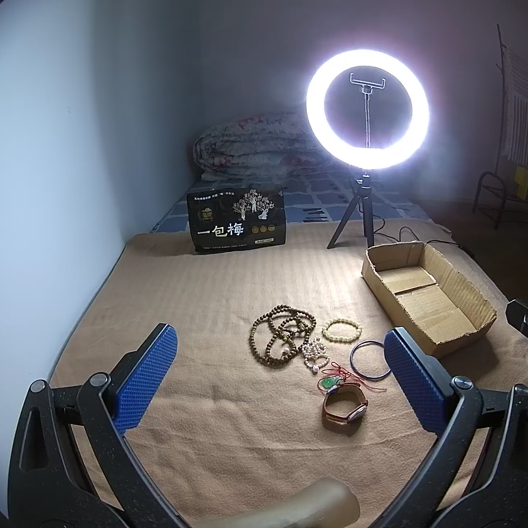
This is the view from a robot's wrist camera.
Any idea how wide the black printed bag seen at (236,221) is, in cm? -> 14.9
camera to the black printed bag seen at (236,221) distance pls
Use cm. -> 59.3
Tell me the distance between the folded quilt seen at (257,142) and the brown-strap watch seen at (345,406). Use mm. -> 1162
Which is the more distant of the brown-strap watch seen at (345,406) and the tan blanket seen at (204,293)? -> tan blanket
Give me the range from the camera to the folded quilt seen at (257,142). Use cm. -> 114.0
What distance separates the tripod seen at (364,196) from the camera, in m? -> 0.526
